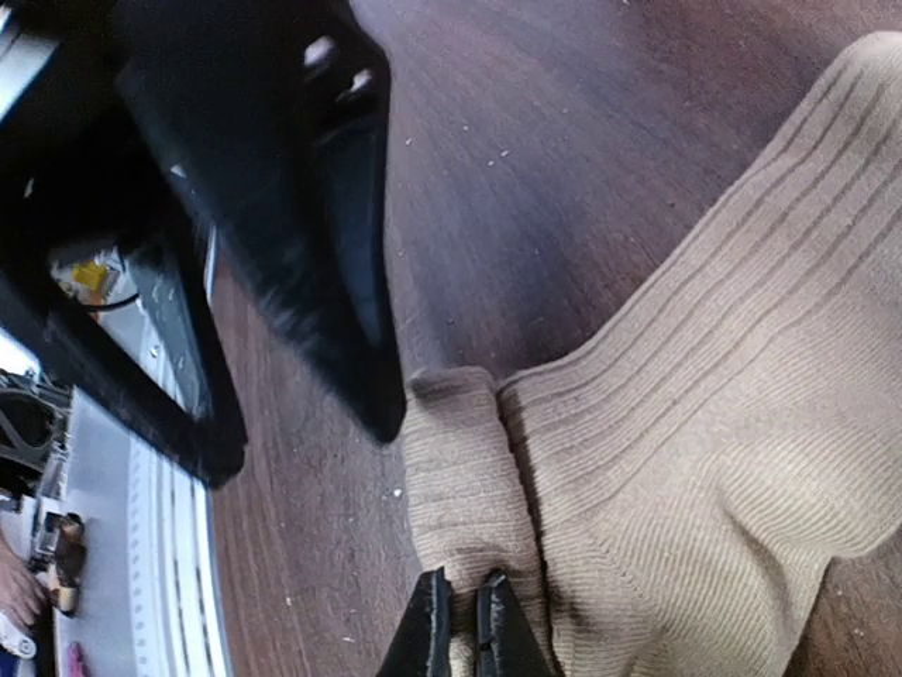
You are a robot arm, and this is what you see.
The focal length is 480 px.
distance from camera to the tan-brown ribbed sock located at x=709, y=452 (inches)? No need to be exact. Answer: 3 inches
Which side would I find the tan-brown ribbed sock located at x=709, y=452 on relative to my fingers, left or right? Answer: Right
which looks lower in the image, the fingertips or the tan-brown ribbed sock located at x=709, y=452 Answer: The fingertips
